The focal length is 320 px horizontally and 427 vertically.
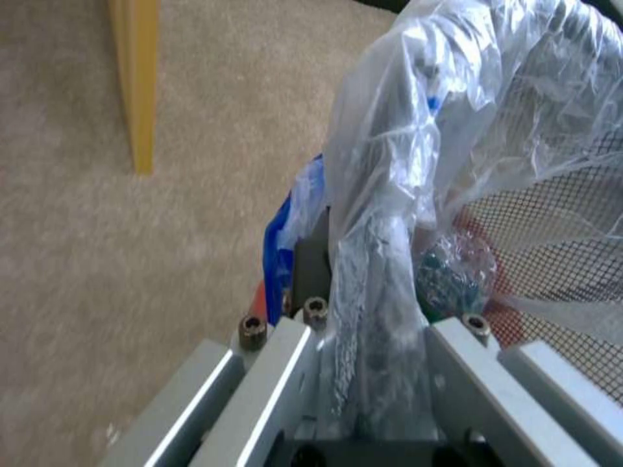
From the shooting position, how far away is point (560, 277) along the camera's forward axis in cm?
21.2

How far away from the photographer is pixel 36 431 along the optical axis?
0.330 metres

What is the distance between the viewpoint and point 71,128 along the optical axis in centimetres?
47.0

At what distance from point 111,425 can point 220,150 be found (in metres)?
0.358

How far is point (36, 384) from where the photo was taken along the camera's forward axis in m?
0.344

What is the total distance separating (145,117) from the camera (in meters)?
0.438

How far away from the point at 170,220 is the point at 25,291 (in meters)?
0.178

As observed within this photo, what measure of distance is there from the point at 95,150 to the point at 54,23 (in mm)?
208

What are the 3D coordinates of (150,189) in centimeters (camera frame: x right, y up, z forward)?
(-24.7, 5.1, 48.9)

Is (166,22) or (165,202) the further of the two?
(166,22)

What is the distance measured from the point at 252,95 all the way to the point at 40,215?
1.313 feet

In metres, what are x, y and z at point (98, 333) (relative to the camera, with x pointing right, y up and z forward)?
(-0.262, -0.093, 0.388)

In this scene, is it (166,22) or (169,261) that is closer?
(169,261)

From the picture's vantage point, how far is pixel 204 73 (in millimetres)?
629

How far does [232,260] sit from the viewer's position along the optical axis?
1.651 ft

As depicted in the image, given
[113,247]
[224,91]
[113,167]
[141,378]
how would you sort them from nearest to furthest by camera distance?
[141,378] → [113,247] → [113,167] → [224,91]

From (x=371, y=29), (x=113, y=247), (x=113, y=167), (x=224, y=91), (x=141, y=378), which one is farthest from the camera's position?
(x=371, y=29)

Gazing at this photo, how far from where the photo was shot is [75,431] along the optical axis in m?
0.342

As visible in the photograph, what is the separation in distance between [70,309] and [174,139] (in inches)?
10.06

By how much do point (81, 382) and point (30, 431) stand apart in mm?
51

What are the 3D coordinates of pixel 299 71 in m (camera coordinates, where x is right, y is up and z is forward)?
(-0.027, 0.295, 0.769)

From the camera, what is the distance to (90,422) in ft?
1.152

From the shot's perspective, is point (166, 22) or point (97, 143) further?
point (166, 22)
